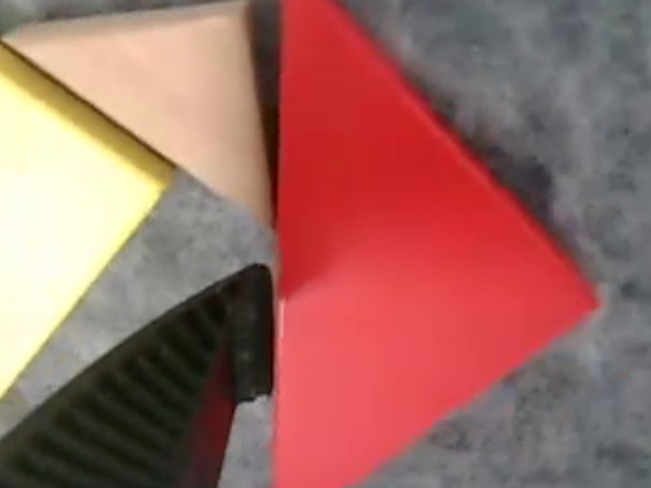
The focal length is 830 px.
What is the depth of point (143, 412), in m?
0.10
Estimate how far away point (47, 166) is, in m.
0.13
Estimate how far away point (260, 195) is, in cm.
13.1
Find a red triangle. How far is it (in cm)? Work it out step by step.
Position in the image: (390, 269)
Endpoints: (278, 244), (560, 247)
Size in the image = √((560 - 278)² + (247 - 244)²) = 282 px
True size ≈ 4.4 cm
Depth = focal length × true size / size in the image = 830 × 4.4 / 282 = 13.0 cm
